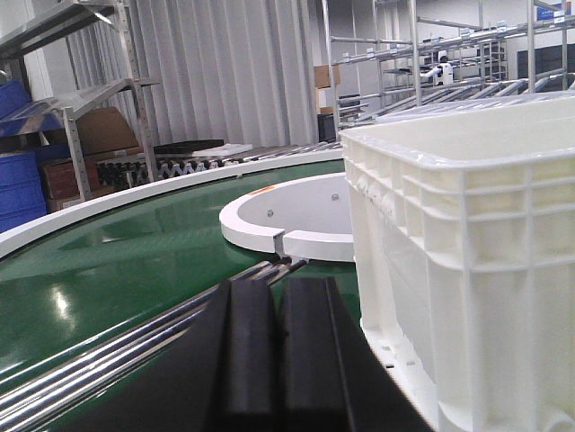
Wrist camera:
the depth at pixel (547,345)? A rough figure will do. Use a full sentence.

The distance between the lens and pixel (547,345) is 242 mm.

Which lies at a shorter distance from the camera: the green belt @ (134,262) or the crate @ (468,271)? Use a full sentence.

Comparing the green belt @ (134,262) and the crate @ (468,271), the smaller distance from the camera belongs to the crate.

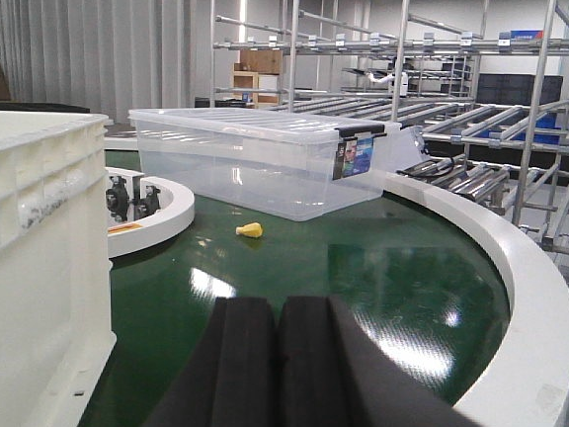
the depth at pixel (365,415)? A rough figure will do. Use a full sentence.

The distance between the lens and pixel (365,415) is 76 mm.

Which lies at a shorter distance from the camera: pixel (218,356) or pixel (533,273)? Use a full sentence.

Comparing pixel (218,356) and pixel (533,273), the smaller distance from the camera belongs to pixel (218,356).

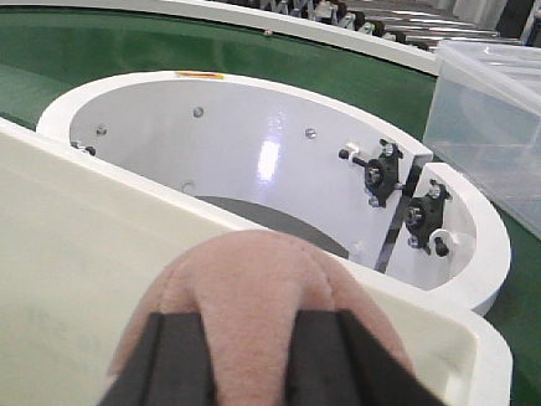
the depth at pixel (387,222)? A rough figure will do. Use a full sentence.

The distance between the lens and pixel (387,222) is 1007 mm.

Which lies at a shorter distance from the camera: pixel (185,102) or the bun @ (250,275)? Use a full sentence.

Comparing pixel (185,102) and the bun @ (250,275), the smaller distance from the camera belongs to the bun @ (250,275).

